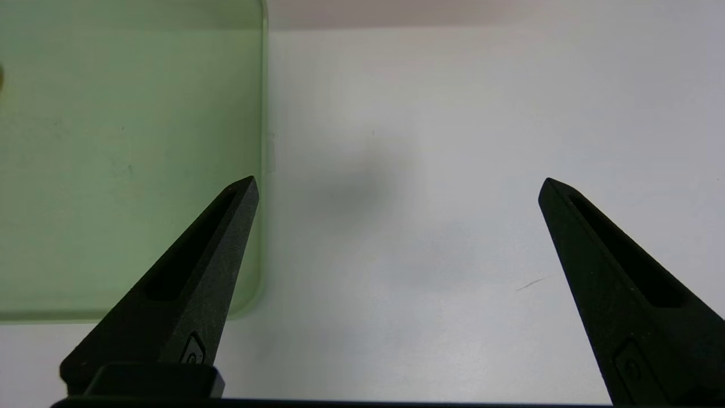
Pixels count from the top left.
sensor-to-spot at <570, 92> distance:
29.1 centimetres
the spot at <700, 119> depth beyond the spot at <677, 307>:
21.7 centimetres
sensor-to-spot at <125, 98> distance:
28.9 centimetres
the spot at <404, 192> depth estimate:
28.4 centimetres
the spot at <480, 322> range from camera:
27.4 centimetres
the spot at <482, 30> distance from viewpoint:
29.7 centimetres
